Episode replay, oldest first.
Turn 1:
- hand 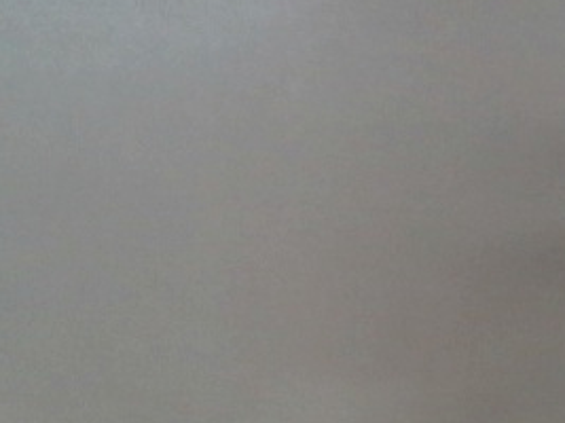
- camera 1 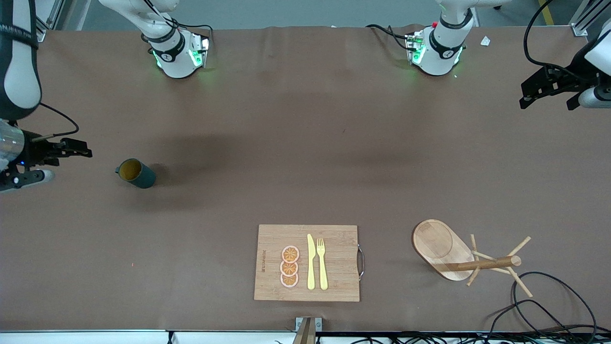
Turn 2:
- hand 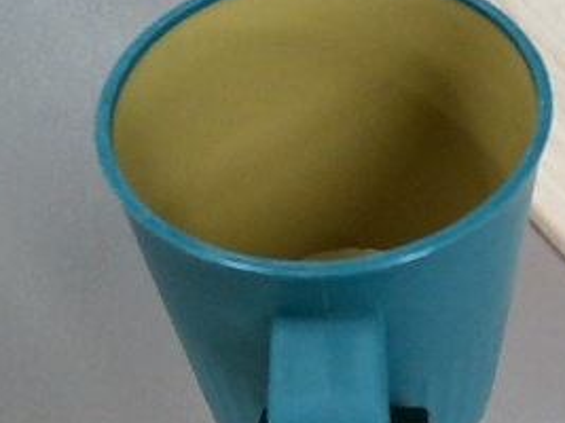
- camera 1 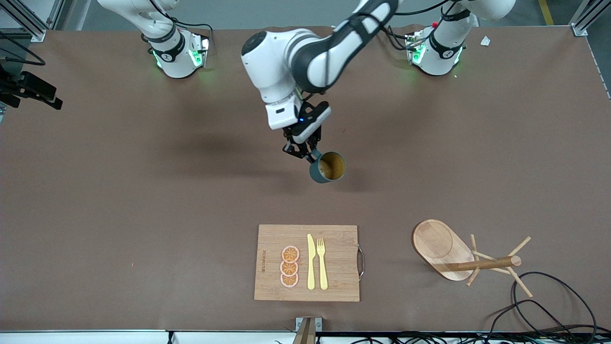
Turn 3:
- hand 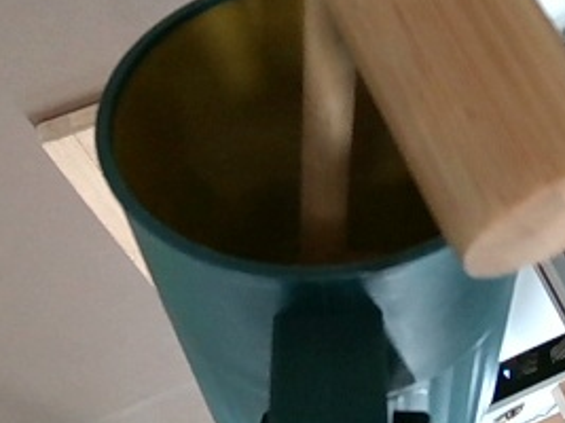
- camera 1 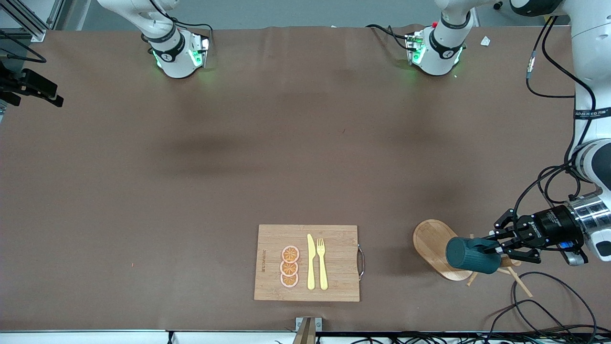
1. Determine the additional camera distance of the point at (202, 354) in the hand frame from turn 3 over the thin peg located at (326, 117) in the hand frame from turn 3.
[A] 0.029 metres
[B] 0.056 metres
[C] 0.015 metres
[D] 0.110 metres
A
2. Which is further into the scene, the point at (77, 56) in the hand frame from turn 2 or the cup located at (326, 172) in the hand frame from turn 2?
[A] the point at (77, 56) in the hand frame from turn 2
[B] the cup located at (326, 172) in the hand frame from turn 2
A
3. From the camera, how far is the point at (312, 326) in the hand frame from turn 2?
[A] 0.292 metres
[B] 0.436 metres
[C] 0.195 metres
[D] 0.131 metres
D
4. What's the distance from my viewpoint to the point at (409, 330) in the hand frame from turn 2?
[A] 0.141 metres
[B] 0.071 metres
A
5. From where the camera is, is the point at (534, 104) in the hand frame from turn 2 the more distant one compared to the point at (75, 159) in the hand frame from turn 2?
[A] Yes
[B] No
B
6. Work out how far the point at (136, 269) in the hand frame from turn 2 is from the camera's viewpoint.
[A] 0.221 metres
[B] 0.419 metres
B
